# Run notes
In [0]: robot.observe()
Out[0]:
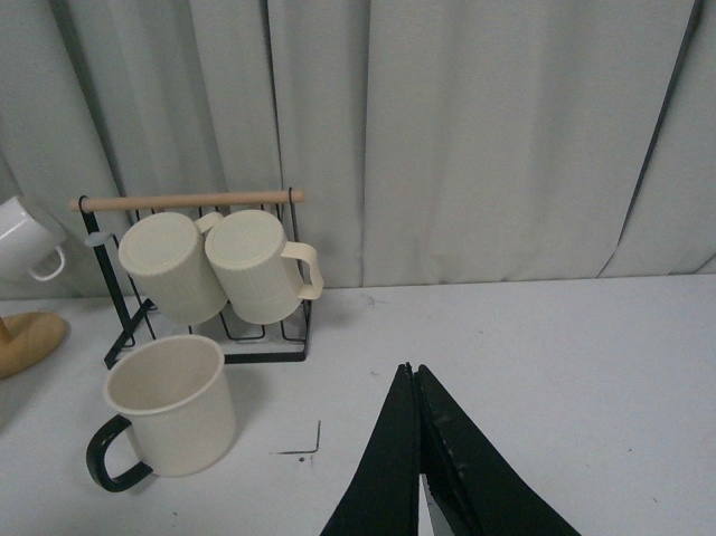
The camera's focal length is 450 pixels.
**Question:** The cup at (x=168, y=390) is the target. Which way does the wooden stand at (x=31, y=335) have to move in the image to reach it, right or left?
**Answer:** right

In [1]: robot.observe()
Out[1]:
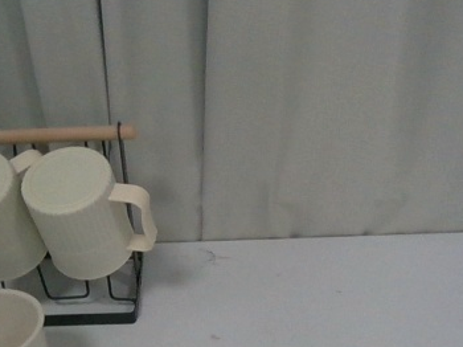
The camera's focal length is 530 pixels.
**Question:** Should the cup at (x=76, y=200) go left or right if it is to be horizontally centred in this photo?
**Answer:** right

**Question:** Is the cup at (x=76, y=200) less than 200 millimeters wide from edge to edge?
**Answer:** yes

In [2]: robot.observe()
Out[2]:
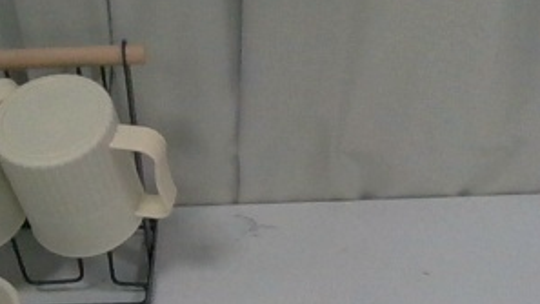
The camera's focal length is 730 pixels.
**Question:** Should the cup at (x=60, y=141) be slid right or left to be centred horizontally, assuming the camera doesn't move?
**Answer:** right

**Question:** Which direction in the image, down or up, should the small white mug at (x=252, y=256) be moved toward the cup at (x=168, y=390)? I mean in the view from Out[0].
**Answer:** down

